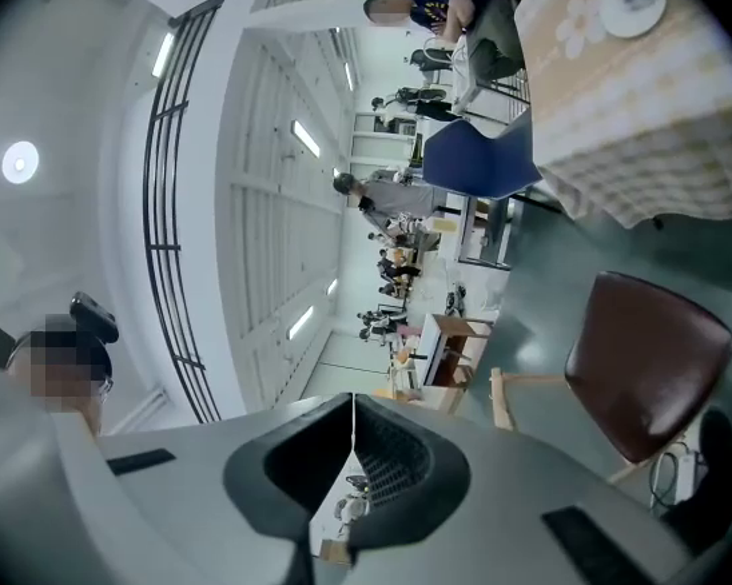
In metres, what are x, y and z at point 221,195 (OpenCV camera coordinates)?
(-1.201, -0.822, 1.367)

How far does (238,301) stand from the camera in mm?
2212

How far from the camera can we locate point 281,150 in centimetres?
249.3

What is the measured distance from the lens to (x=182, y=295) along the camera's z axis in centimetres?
179.3

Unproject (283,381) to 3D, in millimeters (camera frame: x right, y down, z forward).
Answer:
(-1709, 1863, 3813)

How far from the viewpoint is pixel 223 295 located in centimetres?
160.4

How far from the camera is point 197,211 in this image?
133.2 centimetres

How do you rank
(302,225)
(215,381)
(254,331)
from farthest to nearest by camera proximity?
1. (302,225)
2. (254,331)
3. (215,381)

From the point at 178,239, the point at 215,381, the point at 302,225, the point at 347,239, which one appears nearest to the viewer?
the point at 178,239

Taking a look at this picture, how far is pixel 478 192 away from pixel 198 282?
2.261 meters

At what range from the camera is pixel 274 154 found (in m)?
2.366

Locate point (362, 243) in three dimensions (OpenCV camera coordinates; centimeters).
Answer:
(-8.2, -124.3, 506.1)

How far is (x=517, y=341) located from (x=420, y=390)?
320.1 centimetres

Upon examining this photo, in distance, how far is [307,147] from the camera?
2707 millimetres

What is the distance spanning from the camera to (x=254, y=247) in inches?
94.18

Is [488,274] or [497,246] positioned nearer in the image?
[497,246]

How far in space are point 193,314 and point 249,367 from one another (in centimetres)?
123.4

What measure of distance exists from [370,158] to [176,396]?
678.9cm

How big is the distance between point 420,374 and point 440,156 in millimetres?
1744

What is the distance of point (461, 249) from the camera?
1.341 m

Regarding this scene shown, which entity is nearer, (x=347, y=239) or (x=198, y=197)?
(x=198, y=197)

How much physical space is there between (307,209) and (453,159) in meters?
3.539

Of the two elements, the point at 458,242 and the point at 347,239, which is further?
the point at 347,239
